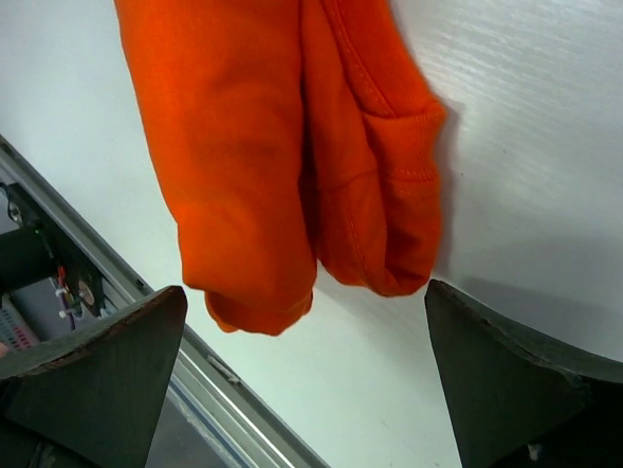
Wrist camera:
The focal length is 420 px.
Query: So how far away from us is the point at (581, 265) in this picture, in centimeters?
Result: 12.3 cm.
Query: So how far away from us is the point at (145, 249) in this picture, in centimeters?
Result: 32.9 cm.
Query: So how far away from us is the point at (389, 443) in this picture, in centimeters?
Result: 21.4 cm.
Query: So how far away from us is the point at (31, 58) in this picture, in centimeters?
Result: 34.8 cm.
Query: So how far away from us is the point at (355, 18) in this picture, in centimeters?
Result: 13.6 cm.
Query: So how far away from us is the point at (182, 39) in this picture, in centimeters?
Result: 11.4 cm.
